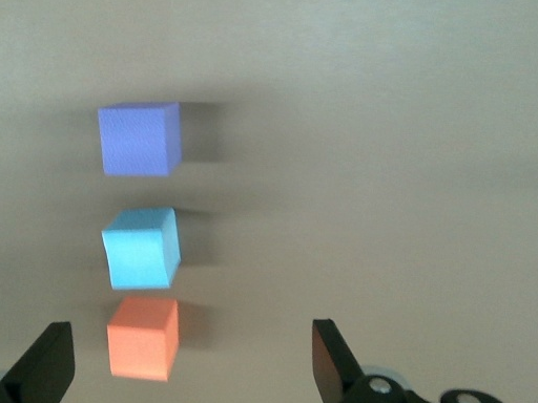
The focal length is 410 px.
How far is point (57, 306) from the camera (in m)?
0.499
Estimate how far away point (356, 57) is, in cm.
37.4
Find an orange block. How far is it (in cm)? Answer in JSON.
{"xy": [144, 324], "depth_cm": 43.1}
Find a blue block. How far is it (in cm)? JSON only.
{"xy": [141, 241], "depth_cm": 38.9}
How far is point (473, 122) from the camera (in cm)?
37.9
